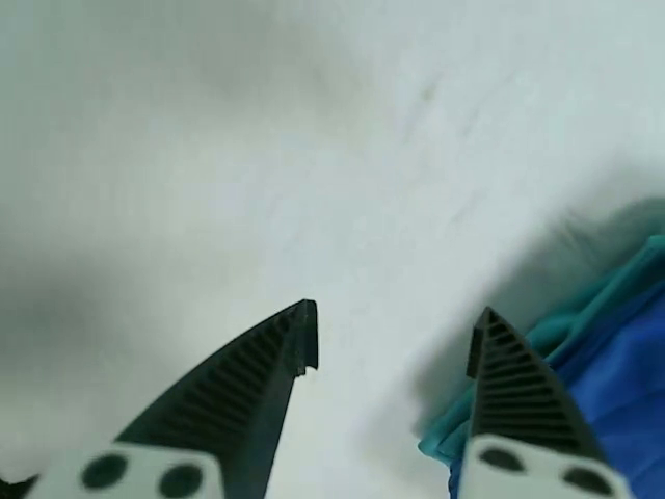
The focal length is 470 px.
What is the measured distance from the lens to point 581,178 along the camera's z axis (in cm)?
20.9

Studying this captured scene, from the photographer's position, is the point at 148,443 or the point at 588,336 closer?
the point at 148,443

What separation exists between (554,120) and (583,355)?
0.099 m

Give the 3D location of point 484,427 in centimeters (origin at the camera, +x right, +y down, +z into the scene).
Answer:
(2.6, 3.2, 8.5)

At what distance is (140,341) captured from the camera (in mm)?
201

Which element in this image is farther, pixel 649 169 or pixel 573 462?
pixel 649 169

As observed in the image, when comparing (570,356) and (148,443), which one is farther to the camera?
(570,356)

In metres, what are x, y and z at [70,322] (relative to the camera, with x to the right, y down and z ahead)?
(-0.114, 0.030, 0.197)

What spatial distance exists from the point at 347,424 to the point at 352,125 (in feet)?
0.447

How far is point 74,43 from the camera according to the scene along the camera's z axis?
177 mm

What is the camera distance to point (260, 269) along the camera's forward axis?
7.93 inches

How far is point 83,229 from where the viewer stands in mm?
190

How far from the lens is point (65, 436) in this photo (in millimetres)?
206

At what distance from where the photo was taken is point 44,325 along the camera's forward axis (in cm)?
19.6

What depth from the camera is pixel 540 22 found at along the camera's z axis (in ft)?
0.640

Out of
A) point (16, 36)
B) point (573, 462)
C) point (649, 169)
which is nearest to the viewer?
point (573, 462)

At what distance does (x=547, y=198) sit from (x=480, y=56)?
68 millimetres

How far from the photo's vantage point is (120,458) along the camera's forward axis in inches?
2.94

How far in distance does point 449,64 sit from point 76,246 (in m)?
0.169

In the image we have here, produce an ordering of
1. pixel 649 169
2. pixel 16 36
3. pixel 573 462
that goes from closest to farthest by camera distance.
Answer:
pixel 573 462
pixel 16 36
pixel 649 169

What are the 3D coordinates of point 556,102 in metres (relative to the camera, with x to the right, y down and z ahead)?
(0.092, -0.063, 0.202)

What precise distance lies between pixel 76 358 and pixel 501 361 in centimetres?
17.8

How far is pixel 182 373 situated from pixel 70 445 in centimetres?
6.0
